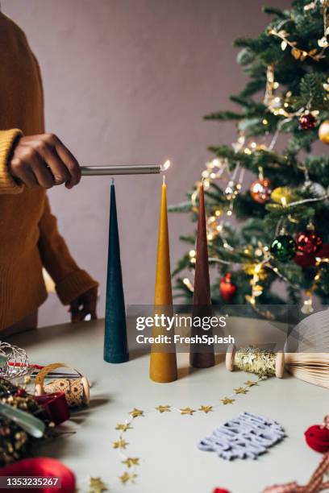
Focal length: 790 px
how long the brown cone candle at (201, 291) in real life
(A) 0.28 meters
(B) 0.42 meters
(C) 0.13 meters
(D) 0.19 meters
A
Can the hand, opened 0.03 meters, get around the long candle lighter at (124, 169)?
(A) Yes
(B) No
A
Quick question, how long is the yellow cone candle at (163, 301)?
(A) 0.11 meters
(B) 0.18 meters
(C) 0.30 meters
C
